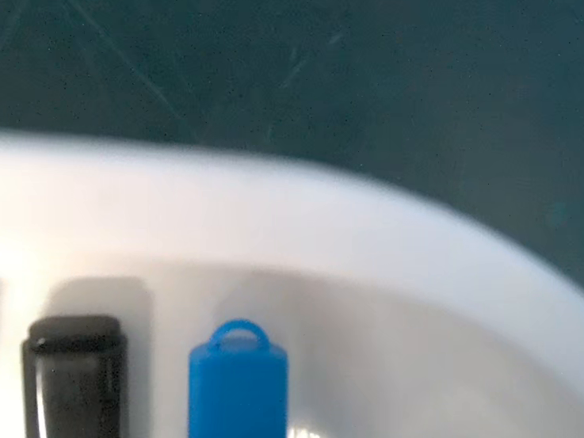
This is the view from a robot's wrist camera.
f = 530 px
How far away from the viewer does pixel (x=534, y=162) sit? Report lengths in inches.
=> approx. 4.5 in
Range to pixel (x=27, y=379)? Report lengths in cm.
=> approx. 8.5 cm
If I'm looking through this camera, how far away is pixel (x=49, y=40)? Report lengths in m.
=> approx. 0.085 m
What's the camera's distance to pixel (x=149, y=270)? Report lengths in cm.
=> approx. 9.4 cm
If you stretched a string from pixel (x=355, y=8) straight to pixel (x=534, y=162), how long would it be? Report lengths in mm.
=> approx. 47 mm
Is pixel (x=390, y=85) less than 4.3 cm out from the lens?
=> no
